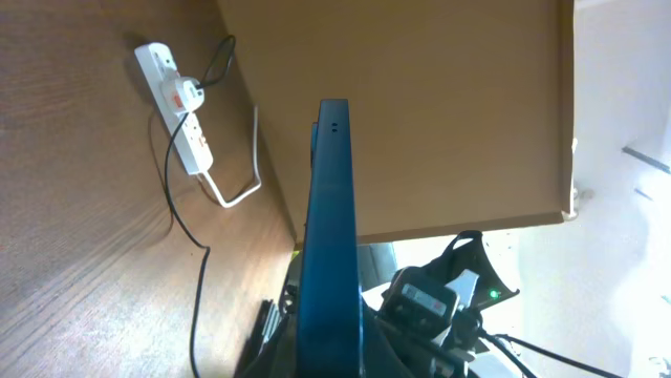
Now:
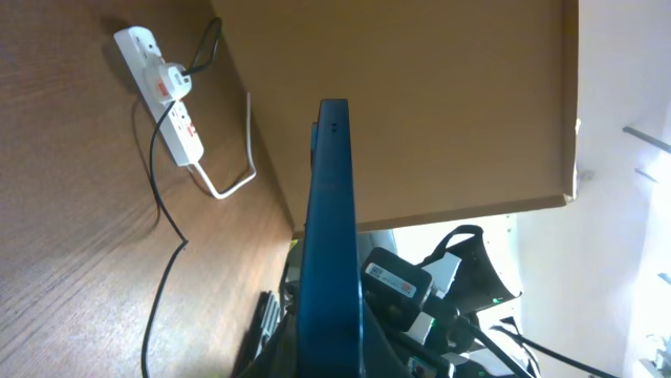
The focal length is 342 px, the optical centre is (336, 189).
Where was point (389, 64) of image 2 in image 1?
[392, 82]
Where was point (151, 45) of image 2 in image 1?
[168, 60]
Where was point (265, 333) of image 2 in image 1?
[266, 340]
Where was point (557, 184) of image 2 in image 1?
[554, 201]
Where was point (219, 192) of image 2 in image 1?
[226, 201]
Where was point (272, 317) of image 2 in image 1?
[273, 325]
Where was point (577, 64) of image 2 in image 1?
[573, 86]
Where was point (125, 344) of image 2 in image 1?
[134, 344]
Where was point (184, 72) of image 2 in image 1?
[197, 86]
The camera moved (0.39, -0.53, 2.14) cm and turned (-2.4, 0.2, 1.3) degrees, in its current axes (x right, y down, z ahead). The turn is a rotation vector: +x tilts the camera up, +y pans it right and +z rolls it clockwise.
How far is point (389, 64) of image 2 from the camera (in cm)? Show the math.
Match in image 1: (392, 82)
Lens distortion: small
Corrected for the turn = (392, 82) rotated by (2.4, -0.2, -1.3) degrees = (389, 65)
Parallax in y = 65 - 64 = 1 px, too small to triangulate
Depth by eye ≈ 81.4 cm
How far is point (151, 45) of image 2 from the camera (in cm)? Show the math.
Match in image 1: (168, 60)
Lens distortion: small
Corrected for the turn = (168, 60) rotated by (2.4, -0.2, -1.3) degrees = (161, 47)
Parallax in x = 161 - 151 = 10 px
Pixels from centre = 161 - 336 = -175 px
Depth = (focal length × move right - pixels from centre × move ahead) / parallax = (342 × 0.39 - (-175) × 2.14) / 10 = (133.38 - (-374.5)) / 10 = 507.88 / 10 = 50.8 cm
